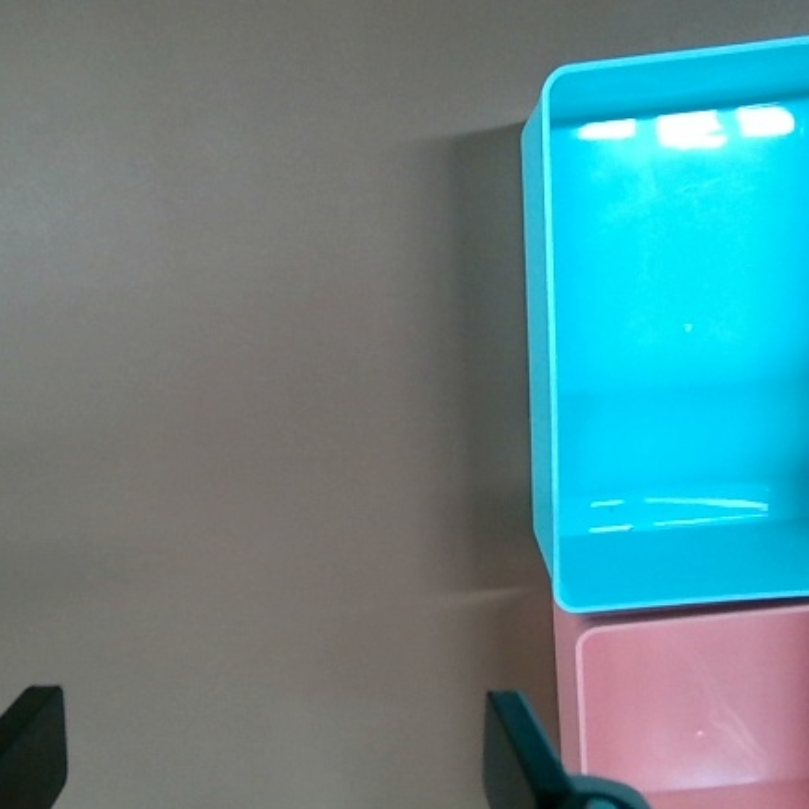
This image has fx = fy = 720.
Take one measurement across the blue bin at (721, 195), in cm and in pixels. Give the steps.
Actual size ≈ 31.1 cm
Edges: (717, 49), (735, 600)
Size in pixels = √((735 − 717)² + (600 − 49)²) = 551 px
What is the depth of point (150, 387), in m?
0.525
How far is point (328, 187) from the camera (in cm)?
48.7
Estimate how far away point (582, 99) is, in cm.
42.9
